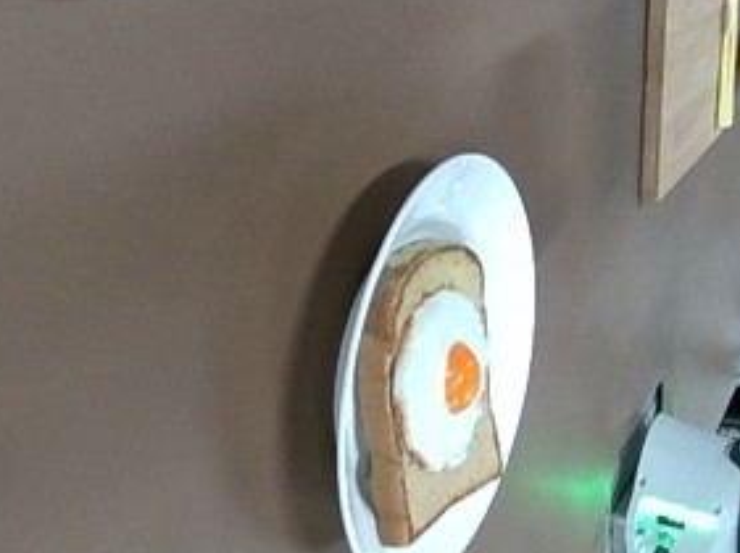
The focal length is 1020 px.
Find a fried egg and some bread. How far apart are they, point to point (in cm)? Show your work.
Fried egg: at (441, 362), depth ≈ 50.2 cm
Bread: at (409, 493), depth ≈ 48.4 cm
Difference in the image plane ≈ 6.3 cm
Depth difference = 50.2 - 48.4 = 1.8 cm
Straight-line distance = sqrt(difference in the image plane^2 + depth difference^2) = sqrt(6.3^2 + 1.8^2) = 6.6 cm
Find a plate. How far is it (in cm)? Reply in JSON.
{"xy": [470, 201], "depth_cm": 52.2}
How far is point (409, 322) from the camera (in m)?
0.479
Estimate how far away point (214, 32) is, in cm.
36.5
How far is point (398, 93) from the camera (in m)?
0.494
